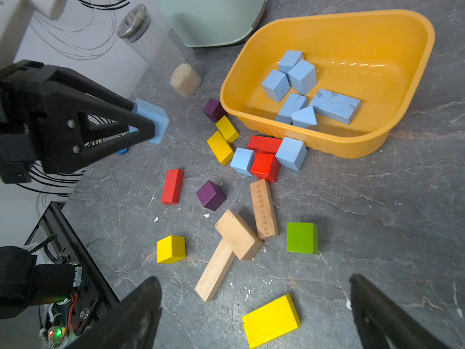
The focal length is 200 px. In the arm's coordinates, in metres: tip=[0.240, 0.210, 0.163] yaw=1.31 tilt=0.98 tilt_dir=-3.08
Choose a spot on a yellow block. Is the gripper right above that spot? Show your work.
Yellow block: pixel (275, 319)
Going straight down, the gripper lands at: (313, 279)
Error right in the picture ≈ -0.043 m
Error up in the picture ≈ -0.037 m
Picture right, in the arm's axes = (cos(yaw), sin(yaw)) = (cos(1.31), sin(1.31)) = (0.258, 0.966)
Picture up, in the arm's axes = (-sin(yaw), cos(yaw)) = (-0.966, 0.258)
Move = error right · picture right + error up · picture up = -0.043 · (0.258, 0.966) + (-0.037) · (-0.966, 0.258) = (0.025, -0.051) m
New position = tip + move = (0.240, 0.210) + (0.025, -0.051) = (0.265, 0.159) m
Distance to move = √(0.025² + (-0.051)²) = 0.057 m
Lined up (within 0.02 m)? 0.057 ≥ 0.02, so no
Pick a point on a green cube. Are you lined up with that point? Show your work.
Green cube: pixel (302, 234)
Going straight down, the gripper lands at: (313, 279)
Error right in the picture ≈ -0.002 m
Error up in the picture ≈ 0.041 m
Picture right, in the arm's axes = (cos(yaw), sin(yaw)) = (cos(1.31), sin(1.31)) = (0.258, 0.966)
Picture up, in the arm's axes = (-sin(yaw), cos(yaw)) = (-0.966, 0.258)
Move = error right · picture right + error up · picture up = -0.002 · (0.258, 0.966) + 0.041 · (-0.966, 0.258) = (-0.040, 0.009) m
New position = tip + move = (0.240, 0.210) + (-0.040, 0.009) = (0.200, 0.219) m
Distance to move = √((-0.040)² + 0.009²) = 0.041 m
Lined up (within 0.02 m)? 0.041 ≥ 0.02, so no
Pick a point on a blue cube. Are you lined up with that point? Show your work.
Blue cube: pixel (292, 150)
Going straight down, the gripper lands at: (313, 279)
Error right in the picture ≈ -0.004 m
Error up in the picture ≈ 0.141 m
Picture right, in the arm's axes = (cos(yaw), sin(yaw)) = (cos(1.31), sin(1.31)) = (0.258, 0.966)
Picture up, in the arm's axes = (-sin(yaw), cos(yaw)) = (-0.966, 0.258)
Move = error right · picture right + error up · picture up = -0.004 · (0.258, 0.966) + 0.141 · (-0.966, 0.258) = (-0.137, 0.033) m
New position = tip + move = (0.240, 0.210) + (-0.137, 0.033) = (0.103, 0.243) m
Distance to move = √((-0.137)² + 0.033²) = 0.141 m
Lined up (within 0.02 m)? 0.141 ≥ 0.02, so no
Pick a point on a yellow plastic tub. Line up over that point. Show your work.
Yellow plastic tub: pixel (368, 51)
Going straight down, the gripper lands at: (313, 279)
Error right in the picture ≈ 0.110 m
Error up in the picture ≈ 0.261 m
Picture right, in the arm's axes = (cos(yaw), sin(yaw)) = (cos(1.31), sin(1.31)) = (0.258, 0.966)
Picture up, in the arm's axes = (-sin(yaw), cos(yaw)) = (-0.966, 0.258)
Move = error right · picture right + error up · picture up = 0.110 · (0.258, 0.966) + 0.261 · (-0.966, 0.258) = (-0.224, 0.174) m
New position = tip + move = (0.240, 0.210) + (-0.224, 0.174) = (0.016, 0.384) m
Distance to move = √((-0.224)² + 0.174²) = 0.284 m
Lined up already (within 0.02 m)? 0.284 ≥ 0.02, so no
